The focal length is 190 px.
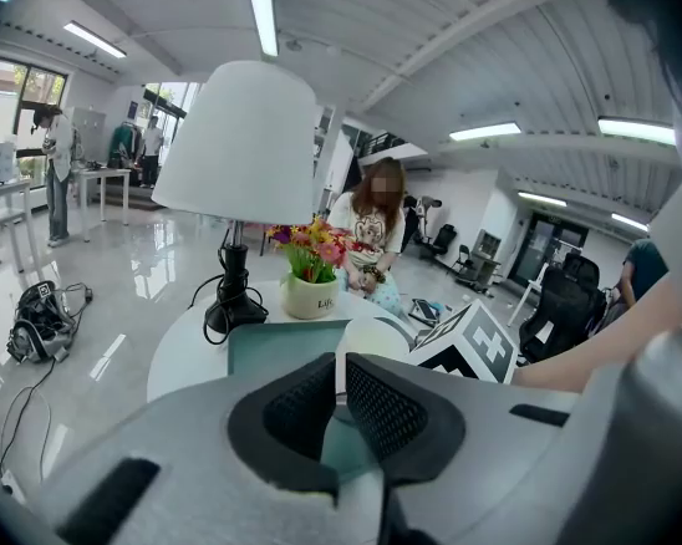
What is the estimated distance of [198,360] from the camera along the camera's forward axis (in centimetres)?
20.4

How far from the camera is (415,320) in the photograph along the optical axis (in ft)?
3.087

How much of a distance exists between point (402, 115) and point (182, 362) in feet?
14.008

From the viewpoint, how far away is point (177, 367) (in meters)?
0.180

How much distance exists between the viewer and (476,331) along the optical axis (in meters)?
0.120

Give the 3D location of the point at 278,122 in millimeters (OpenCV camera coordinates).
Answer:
(-62, -148, 149)

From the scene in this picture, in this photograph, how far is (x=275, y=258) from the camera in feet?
7.222

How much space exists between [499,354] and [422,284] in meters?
3.155

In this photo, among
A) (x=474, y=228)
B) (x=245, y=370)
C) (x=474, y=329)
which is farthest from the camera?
(x=474, y=228)

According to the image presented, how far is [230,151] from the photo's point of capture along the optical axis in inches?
5.29

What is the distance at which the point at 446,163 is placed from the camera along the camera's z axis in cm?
414.3

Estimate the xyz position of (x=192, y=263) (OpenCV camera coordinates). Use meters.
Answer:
(-1.443, -0.077, 1.545)

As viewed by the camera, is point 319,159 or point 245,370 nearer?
point 245,370

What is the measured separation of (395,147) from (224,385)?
5588mm

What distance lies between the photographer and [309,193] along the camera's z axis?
0.222 m

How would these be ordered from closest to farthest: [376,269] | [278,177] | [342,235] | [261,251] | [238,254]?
[278,177], [238,254], [342,235], [376,269], [261,251]

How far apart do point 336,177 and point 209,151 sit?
540.5 centimetres

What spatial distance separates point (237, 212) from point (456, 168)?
5602 mm

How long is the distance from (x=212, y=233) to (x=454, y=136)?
12.997 ft

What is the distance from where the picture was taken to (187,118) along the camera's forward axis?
12.6cm

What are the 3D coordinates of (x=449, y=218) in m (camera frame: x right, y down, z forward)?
(2.788, -1.363, 4.314)

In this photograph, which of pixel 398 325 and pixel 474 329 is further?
pixel 398 325

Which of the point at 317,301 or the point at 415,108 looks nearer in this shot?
the point at 317,301
